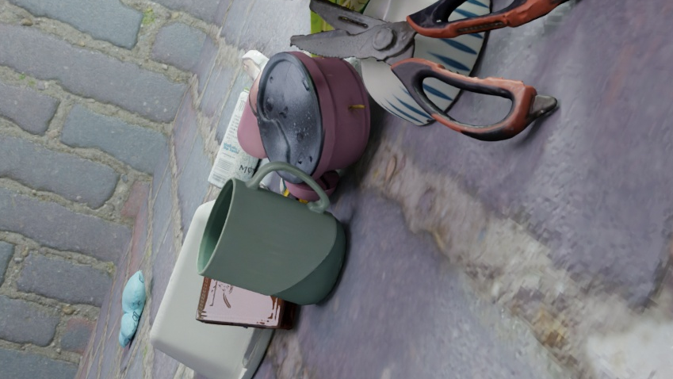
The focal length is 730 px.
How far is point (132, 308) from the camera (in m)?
1.59
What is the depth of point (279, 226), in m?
0.57
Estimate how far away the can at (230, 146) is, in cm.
102.8
